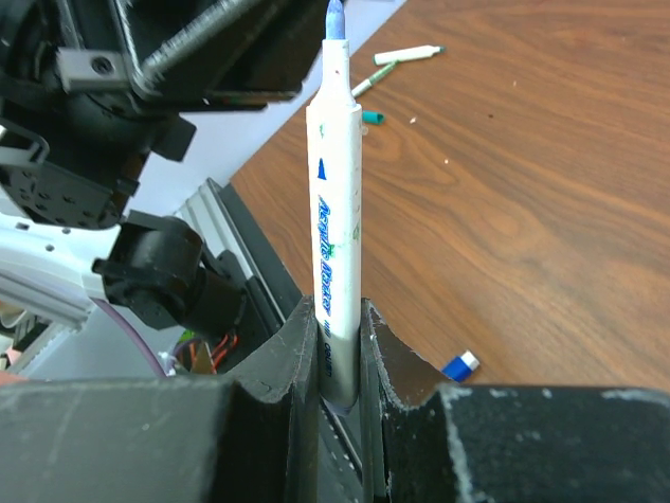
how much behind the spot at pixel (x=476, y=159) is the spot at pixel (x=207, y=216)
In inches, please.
9.2
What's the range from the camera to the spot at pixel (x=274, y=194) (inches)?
21.8
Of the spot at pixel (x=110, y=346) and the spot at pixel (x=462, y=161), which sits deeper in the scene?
spot at pixel (x=110, y=346)
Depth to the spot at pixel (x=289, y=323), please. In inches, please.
4.6
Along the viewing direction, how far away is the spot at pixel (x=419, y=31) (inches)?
21.9
